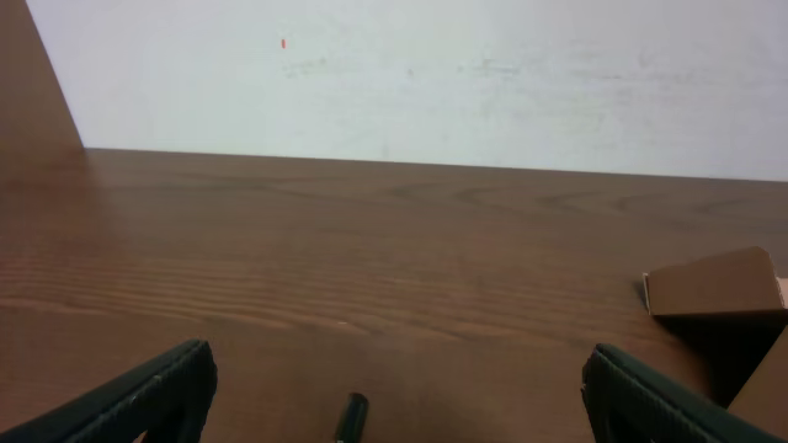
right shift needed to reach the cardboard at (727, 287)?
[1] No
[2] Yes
[2] Yes

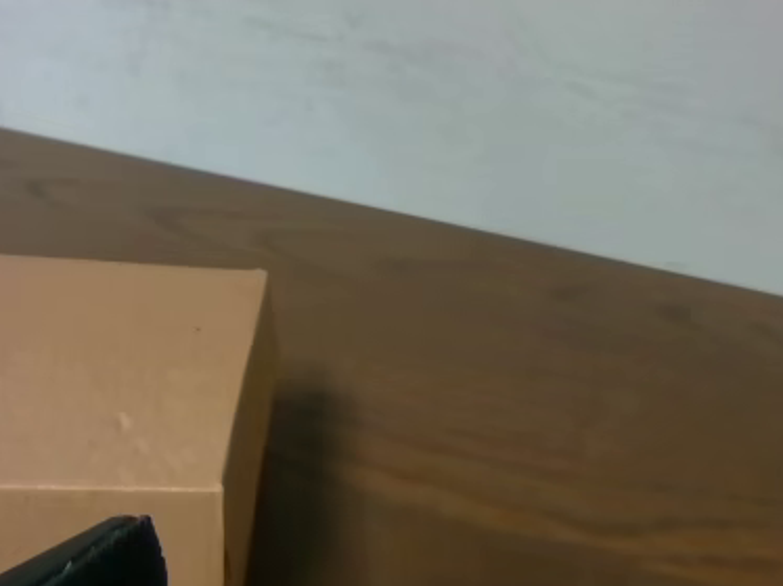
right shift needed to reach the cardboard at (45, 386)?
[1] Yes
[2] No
[2] No

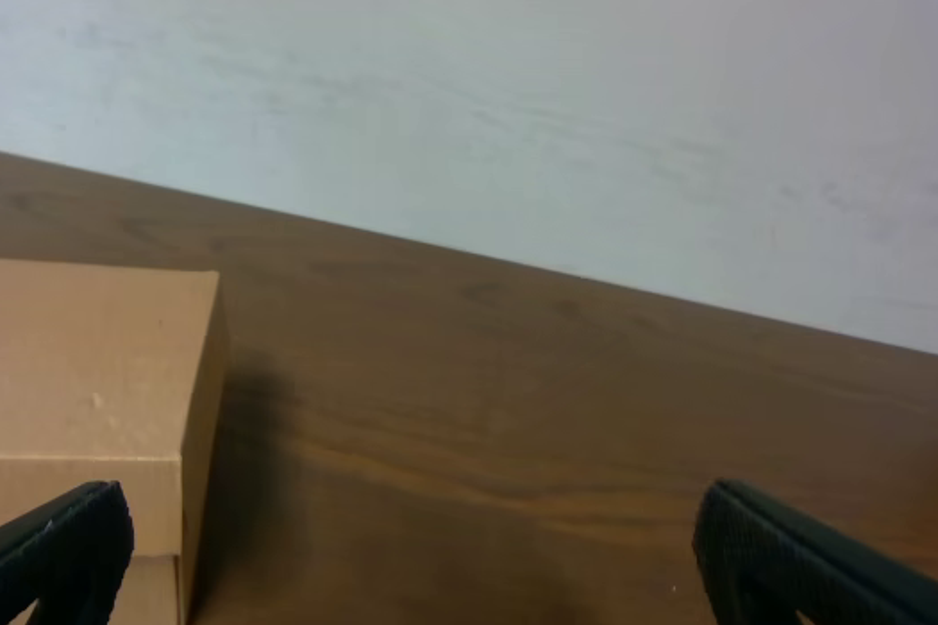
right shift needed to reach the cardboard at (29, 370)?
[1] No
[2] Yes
[1] No

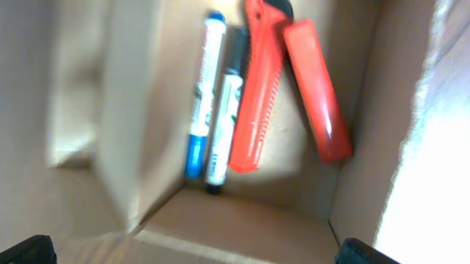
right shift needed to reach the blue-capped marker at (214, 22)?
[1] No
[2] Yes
[2] Yes

